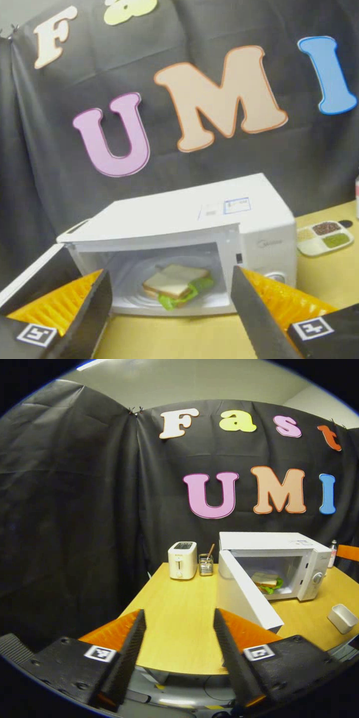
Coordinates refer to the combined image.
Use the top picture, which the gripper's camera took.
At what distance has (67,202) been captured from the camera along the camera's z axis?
925mm

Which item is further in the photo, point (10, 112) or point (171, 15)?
point (10, 112)

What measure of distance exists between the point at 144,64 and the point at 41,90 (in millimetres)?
486

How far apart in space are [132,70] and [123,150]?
33.6 centimetres

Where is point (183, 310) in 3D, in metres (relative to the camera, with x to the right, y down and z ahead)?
(0.012, 0.313, 0.433)

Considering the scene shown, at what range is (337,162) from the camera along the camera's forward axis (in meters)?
0.69

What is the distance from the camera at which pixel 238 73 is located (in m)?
0.69

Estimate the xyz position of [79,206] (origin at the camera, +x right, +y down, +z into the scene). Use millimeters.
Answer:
(-411, 129, 917)

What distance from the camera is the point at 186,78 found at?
72.3 cm

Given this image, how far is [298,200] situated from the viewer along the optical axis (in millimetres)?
750

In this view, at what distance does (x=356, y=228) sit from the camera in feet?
1.86

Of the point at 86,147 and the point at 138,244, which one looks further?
the point at 86,147

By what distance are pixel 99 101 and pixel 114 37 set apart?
11.82 inches

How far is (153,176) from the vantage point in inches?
32.53

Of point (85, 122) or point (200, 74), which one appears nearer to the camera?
point (200, 74)

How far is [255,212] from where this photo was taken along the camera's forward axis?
36.1 cm

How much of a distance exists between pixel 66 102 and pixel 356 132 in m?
1.10
